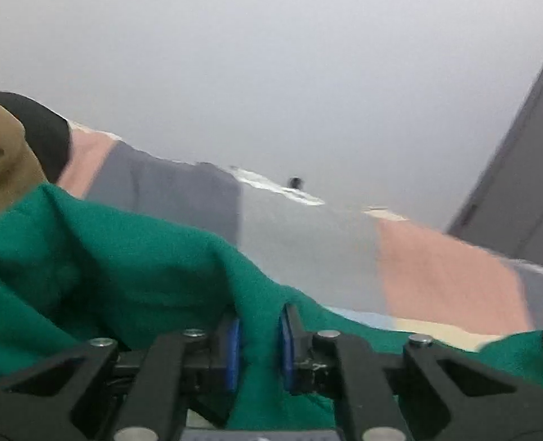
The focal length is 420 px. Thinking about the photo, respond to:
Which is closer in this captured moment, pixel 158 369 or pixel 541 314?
pixel 158 369

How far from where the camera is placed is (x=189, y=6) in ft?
3.84

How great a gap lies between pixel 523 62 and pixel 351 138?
0.78 metres

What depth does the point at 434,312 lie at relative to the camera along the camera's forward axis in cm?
40.9

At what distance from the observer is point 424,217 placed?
5.751ft

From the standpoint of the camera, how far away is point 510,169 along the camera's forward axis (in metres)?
1.48

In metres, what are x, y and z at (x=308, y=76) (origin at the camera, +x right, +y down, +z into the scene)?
(0.125, -0.485, 1.352)

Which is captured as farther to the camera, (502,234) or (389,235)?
(502,234)

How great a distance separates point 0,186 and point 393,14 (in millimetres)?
1297

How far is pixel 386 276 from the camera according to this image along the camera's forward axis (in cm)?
42.1

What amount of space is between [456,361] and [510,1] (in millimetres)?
1611

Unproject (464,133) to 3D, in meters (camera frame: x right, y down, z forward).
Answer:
(0.768, -0.344, 1.516)

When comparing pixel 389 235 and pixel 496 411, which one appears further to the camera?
pixel 389 235

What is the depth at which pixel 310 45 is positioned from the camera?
1.28m

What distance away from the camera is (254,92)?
137.5 cm

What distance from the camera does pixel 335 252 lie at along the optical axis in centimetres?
41.9

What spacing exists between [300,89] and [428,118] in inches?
19.74
